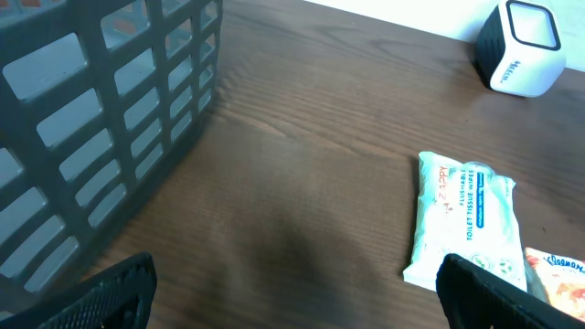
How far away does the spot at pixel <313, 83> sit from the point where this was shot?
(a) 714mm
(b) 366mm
b

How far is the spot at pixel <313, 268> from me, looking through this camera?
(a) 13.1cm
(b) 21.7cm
b

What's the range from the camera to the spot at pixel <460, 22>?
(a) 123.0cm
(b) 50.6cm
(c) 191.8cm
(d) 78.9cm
b

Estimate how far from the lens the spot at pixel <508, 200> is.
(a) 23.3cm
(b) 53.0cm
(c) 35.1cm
a

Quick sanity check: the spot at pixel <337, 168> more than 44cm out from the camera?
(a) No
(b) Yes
a

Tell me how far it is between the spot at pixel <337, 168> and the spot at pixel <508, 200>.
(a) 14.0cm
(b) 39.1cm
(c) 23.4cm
a

